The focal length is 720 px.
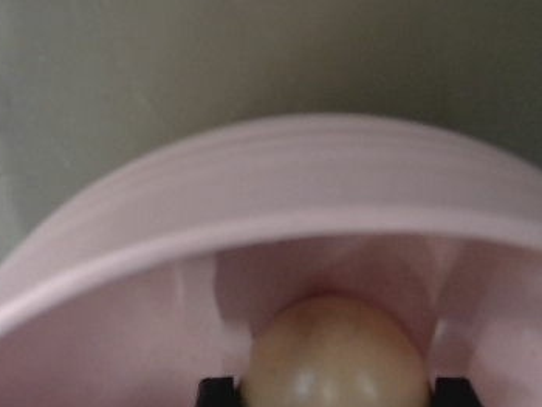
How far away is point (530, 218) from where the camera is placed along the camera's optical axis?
0.08m

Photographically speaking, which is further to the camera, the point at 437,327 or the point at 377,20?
the point at 437,327

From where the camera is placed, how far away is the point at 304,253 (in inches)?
5.82

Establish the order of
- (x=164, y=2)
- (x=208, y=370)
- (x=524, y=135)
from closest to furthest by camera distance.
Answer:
(x=164, y=2) → (x=524, y=135) → (x=208, y=370)

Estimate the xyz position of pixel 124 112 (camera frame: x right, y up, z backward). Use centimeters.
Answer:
(-2.6, 1.7, -12.9)

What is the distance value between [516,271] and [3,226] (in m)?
0.10

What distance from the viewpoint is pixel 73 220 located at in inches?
3.60

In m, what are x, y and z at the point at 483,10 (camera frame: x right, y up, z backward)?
(0.037, 0.033, -0.121)

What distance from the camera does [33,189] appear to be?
139mm

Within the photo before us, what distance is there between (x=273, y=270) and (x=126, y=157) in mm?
39

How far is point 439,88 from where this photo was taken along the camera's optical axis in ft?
0.43

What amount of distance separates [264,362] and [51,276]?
0.245ft

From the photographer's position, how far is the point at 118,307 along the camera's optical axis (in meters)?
0.15

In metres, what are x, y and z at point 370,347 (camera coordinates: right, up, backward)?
(0.020, -0.029, -0.145)

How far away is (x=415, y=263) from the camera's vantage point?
14.9cm

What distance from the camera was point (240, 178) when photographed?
0.08m

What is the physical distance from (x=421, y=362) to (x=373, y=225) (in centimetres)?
8.4

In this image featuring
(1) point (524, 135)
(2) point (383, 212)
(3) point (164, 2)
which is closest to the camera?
(2) point (383, 212)

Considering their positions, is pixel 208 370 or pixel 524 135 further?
pixel 208 370

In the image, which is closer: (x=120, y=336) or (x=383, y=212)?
(x=383, y=212)

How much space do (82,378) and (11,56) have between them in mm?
66

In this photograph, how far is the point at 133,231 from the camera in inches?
3.17
